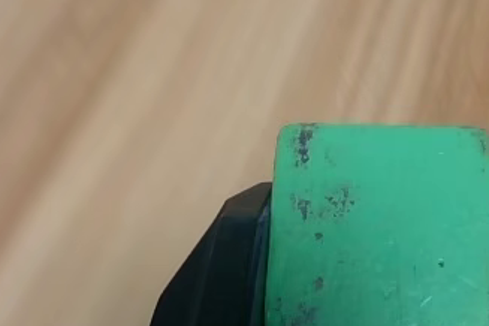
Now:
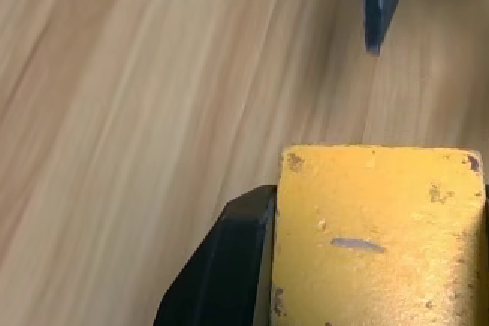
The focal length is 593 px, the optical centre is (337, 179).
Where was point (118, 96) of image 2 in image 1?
out of view
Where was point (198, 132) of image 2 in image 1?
out of view
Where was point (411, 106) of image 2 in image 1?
out of view
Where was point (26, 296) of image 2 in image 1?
[151, 85]
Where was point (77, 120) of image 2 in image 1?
out of view
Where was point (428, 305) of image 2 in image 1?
moved
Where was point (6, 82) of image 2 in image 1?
out of view
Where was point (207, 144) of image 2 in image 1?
out of view
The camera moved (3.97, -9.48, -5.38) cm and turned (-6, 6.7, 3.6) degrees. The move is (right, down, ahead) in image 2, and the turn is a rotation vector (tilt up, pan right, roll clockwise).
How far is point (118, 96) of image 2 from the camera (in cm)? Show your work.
Same point in image 1: out of view, so can't triangulate
Estimated depth ≈ 27.8 cm
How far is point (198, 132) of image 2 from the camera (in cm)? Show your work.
Same point in image 1: out of view, so can't triangulate
Estimated depth ≈ 27.2 cm
